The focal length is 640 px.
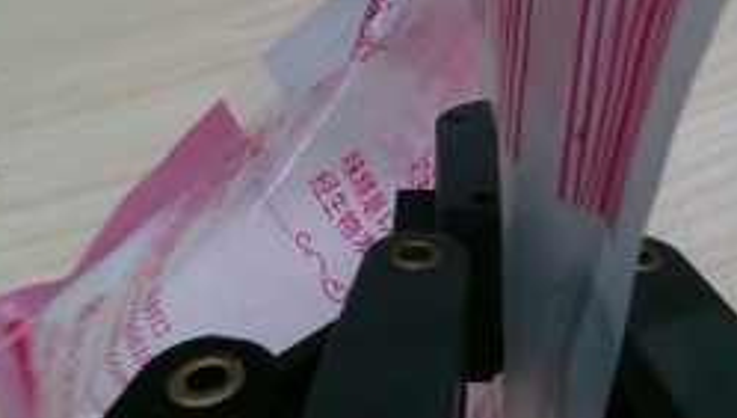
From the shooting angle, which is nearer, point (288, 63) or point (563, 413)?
point (563, 413)

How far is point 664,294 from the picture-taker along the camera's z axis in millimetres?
66

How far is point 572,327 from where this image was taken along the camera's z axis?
6.6 centimetres

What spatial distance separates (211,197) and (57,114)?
7.5 cm

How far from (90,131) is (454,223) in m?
0.179

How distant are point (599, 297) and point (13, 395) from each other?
0.172 m

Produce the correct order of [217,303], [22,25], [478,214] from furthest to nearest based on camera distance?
[22,25]
[217,303]
[478,214]

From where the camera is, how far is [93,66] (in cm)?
24.6

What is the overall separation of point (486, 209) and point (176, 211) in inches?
5.45

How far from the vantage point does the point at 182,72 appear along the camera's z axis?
238 millimetres

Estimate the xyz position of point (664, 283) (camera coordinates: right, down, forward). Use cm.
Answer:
(3.3, 0.8, 6.8)

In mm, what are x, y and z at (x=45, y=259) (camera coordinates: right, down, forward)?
(-95, 14, 205)

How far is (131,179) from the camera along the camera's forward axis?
21.6 cm

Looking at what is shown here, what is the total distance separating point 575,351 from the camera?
0.066 metres

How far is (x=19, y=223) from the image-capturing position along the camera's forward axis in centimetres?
21.3

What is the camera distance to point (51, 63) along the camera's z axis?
0.249m

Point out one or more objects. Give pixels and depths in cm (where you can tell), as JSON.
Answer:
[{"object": "pink-striped plastic packet", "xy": [590, 54]}, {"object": "wooden bench", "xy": [54, 10], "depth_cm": 26.5}]

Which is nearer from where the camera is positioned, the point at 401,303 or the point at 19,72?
the point at 401,303
